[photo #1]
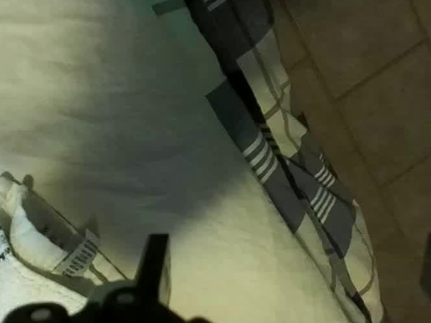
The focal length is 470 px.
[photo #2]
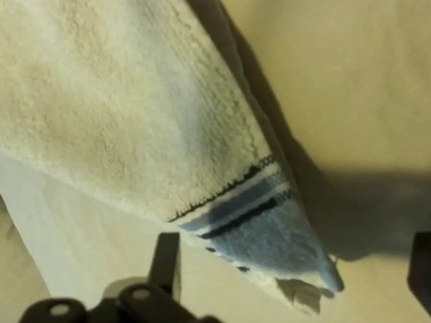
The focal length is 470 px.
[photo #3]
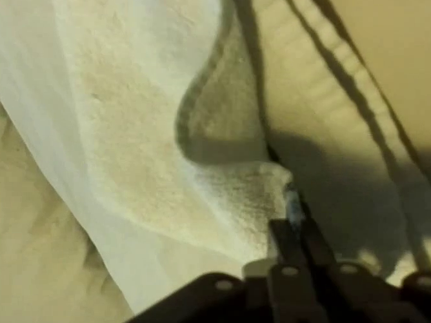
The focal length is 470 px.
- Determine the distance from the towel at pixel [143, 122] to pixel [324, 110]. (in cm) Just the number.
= 8.2
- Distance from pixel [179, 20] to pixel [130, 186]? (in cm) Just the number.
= 8.7
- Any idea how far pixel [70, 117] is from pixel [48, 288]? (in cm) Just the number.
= 25.9
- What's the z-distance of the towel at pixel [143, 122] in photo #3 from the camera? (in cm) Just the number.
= 21.7
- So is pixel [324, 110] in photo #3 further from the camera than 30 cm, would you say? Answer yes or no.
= no
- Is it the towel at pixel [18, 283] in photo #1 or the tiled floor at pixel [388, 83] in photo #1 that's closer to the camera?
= towel
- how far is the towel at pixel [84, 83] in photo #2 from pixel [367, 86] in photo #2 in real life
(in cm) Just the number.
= 11.6
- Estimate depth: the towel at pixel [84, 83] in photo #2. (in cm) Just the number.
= 20.6
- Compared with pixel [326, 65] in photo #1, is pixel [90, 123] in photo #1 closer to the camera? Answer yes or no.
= yes
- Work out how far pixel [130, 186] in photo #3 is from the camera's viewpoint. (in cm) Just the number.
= 23.1
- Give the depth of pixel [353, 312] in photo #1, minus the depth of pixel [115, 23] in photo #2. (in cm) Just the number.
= 37.8
